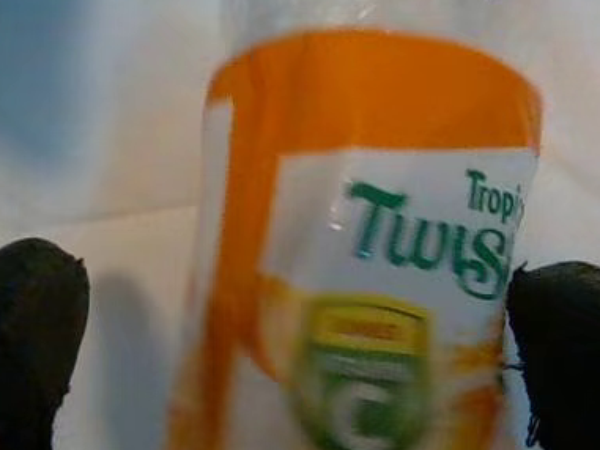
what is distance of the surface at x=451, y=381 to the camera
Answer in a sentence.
The depth is 8.4 cm.

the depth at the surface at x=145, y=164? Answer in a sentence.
I'd estimate 13.0 cm.

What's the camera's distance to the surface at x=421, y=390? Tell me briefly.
About 8.3 cm.

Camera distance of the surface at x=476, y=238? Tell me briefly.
Depth: 8.8 cm.

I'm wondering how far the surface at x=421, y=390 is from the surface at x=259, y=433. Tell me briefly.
Close to 2.2 cm.

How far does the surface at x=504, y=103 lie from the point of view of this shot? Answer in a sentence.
The camera is 9.0 cm from the surface at x=504, y=103.

